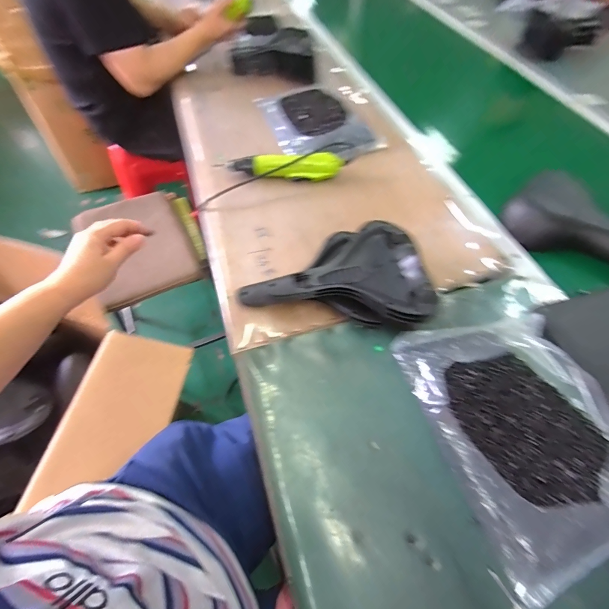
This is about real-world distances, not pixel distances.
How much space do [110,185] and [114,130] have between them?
739 millimetres

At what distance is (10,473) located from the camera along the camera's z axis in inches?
23.04

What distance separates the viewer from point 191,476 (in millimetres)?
432

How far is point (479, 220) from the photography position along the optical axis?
0.648m

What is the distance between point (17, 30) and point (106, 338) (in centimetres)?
139.6

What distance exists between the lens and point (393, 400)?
1.441ft

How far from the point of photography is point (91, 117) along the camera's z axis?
3.391 feet

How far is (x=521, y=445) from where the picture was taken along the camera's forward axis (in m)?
0.403

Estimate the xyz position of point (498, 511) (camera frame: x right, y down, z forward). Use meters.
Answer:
(0.218, 0.233, 0.365)

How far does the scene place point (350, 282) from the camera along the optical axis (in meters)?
0.493

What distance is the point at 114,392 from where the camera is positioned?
64.6 centimetres

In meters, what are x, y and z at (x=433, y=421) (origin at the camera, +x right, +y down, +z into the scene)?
(0.166, 0.151, 0.418)

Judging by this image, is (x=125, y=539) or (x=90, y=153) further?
(x=90, y=153)

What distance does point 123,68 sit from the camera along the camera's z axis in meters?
0.857

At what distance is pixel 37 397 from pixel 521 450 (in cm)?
82.8

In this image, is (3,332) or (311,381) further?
(311,381)

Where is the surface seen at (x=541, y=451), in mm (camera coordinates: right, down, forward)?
(292, 180, 399)

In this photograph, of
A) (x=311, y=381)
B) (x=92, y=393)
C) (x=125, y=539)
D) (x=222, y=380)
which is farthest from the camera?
(x=222, y=380)

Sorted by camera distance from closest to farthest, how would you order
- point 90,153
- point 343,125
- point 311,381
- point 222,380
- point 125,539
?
point 125,539 < point 311,381 < point 343,125 < point 222,380 < point 90,153

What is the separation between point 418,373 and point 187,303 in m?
1.081

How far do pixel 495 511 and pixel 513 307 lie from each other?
1.025 ft

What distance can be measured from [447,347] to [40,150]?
2.468 meters
